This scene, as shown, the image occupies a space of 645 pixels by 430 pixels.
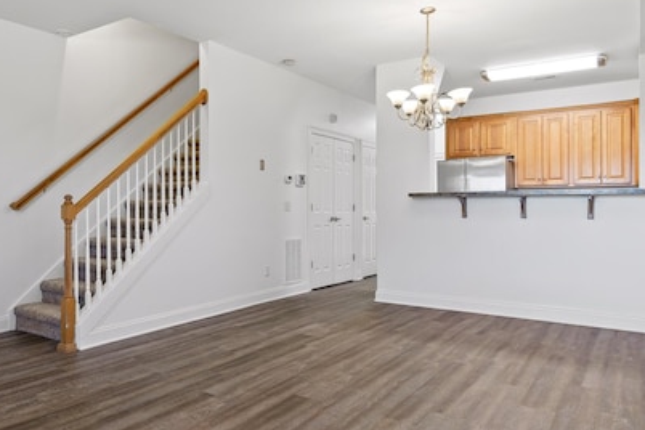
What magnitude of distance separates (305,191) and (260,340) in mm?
2678

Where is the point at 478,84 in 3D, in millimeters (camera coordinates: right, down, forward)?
(1949, -1667, 6731)

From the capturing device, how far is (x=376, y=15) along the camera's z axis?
14.2ft

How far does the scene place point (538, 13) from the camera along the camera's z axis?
443cm

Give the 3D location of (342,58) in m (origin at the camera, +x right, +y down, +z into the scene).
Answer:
(0.20, -1.71, 5.57)

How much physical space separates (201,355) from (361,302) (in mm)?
2562

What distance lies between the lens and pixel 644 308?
16.1 ft

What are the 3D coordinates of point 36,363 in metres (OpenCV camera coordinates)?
(-1.99, 1.03, 3.31)

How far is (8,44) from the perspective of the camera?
13.4 feet

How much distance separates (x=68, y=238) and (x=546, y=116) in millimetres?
6185

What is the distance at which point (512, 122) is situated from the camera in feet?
24.1

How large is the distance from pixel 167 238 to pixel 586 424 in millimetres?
3298

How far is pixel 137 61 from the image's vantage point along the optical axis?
18.0 ft

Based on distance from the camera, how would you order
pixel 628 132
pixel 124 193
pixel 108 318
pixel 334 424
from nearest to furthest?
pixel 334 424
pixel 108 318
pixel 124 193
pixel 628 132

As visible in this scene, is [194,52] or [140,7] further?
[194,52]

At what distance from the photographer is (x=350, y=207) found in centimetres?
744

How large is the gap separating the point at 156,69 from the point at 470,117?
14.7 feet

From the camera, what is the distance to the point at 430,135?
560 cm

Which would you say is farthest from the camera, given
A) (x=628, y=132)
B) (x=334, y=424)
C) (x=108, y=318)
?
(x=628, y=132)

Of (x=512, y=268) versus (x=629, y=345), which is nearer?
(x=629, y=345)

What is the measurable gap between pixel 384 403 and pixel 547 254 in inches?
120

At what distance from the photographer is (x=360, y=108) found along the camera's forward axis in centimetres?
767

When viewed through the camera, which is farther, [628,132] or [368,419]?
[628,132]
